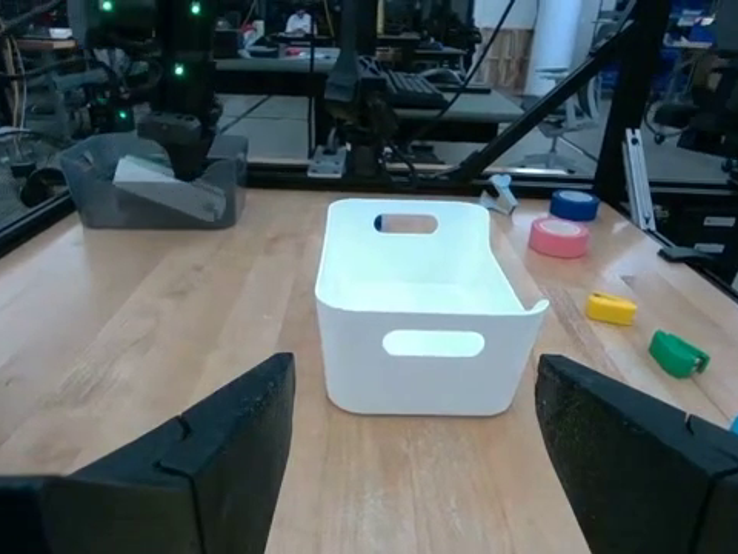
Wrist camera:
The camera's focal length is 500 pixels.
- Camera distance of the spot at (700,270)?
[a] 543 millimeters [b] 314 millimeters
- a
- Give me the depth of the spot at (194,133).
[a] 272 millimeters [b] 916 millimeters [c] 499 millimeters
- c
- Which has the lower depth value, the spot at (43,467) or the spot at (203,330)?
[a] the spot at (203,330) [b] the spot at (43,467)
- b
- Order the spot at (434,371) and the spot at (208,342) by distance to the camera: which is closest?
[a] the spot at (434,371) [b] the spot at (208,342)
- a
- What's the range from the camera to the spot at (11,299)?
[a] 434 millimeters [b] 226 millimeters [c] 118 millimeters
- a
- Any idea how far the spot at (700,270) is from the spot at (11,299)?
[a] 688 millimeters [b] 443 millimeters
- a
- Distance from the spot at (43,467) to the spot at (434,371)?
[a] 391 millimeters [b] 229 millimeters
- b
